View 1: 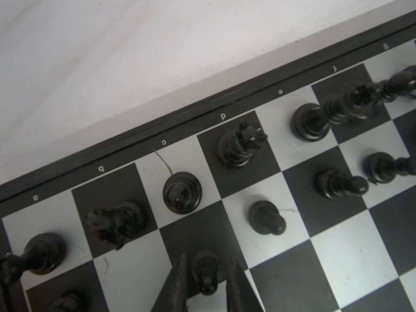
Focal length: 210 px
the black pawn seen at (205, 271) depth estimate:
102 mm.
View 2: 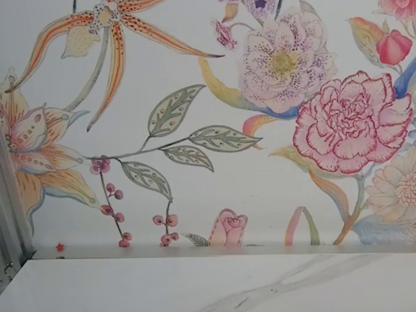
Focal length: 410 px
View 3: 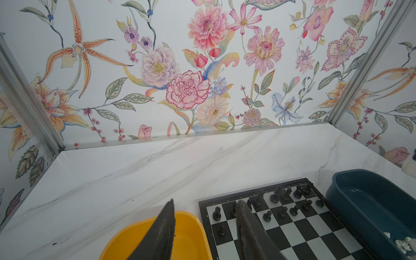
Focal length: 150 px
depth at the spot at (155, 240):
63 mm.
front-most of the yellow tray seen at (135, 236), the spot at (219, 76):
The yellow tray seen at (135, 236).
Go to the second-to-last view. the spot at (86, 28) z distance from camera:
511 mm.
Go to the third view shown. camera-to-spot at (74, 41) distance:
375 mm.
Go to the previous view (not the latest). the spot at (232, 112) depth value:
526 mm.
